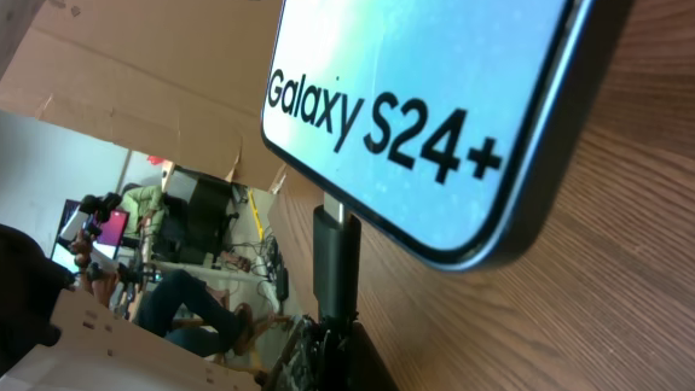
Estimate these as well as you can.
| estimated depth of the spot at pixel (238,276) (centimeters) | 278.7 |
| depth reading for the spot at pixel (633,374) (centimeters) | 25.9 |
| range to the spot at pixel (21,190) (centimeters) | 310.1 |
| the spot at pixel (502,28)/the spot at pixel (86,301) farther from lens | spot at pixel (86,301) |
| greater camera distance (the spot at pixel (161,250), the spot at pixel (635,46)) | spot at pixel (161,250) |
